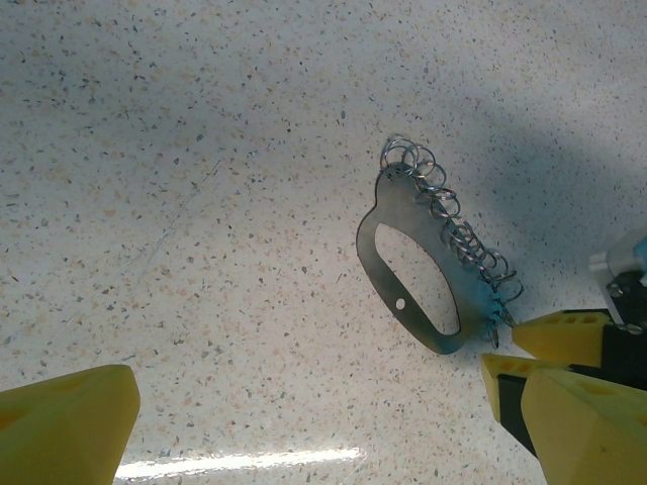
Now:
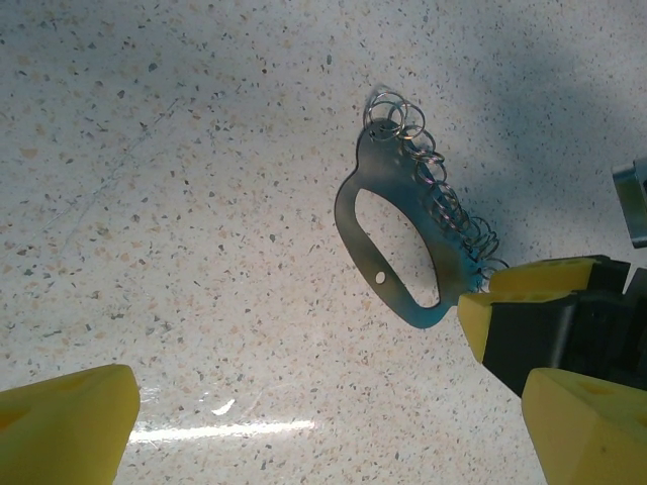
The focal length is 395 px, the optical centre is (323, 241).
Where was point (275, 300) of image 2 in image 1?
[310, 324]
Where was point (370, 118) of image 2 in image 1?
[386, 162]
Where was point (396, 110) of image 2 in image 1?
[409, 153]
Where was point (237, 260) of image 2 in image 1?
[274, 290]
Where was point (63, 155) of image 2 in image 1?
[134, 212]
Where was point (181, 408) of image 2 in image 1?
[233, 423]
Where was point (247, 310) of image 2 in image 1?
[286, 334]
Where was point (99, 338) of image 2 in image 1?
[165, 361]
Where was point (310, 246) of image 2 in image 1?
[338, 275]
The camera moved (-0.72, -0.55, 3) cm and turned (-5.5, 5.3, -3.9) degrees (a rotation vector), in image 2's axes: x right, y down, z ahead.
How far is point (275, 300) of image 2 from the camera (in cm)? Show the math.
Same point in image 1: (310, 324)
Lens distortion: small
Without the rotation = (310, 324) rotated by (5.5, -5.3, 3.9) degrees = (269, 283)
Disparity in y = 283 - 300 = -17 px
Pixels from centre = 283 - 241 = 42 px
Depth = (focal length × move down - pixels from centre × move ahead) / disparity = (395 × (-0.55) - 42 × 3) / (-17) = (-217.25 - 126) / (-17) = -343.25 / (-17) = 20.2 cm
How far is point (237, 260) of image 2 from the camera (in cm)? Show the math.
Same point in image 1: (274, 290)
Lens distortion: small
Without the rotation = (274, 290) rotated by (5.5, -5.3, 3.9) degrees = (235, 248)
Disparity in y = 248 - 260 = -12 px
Pixels from centre = 248 - 241 = 7 px
Depth = (focal length × move down - pixels from centre × move ahead) / disparity = (395 × (-0.55) - 7 × 3) / (-12) = (-217.25 - 21) / (-12) = -238.25 / (-12) = 19.9 cm
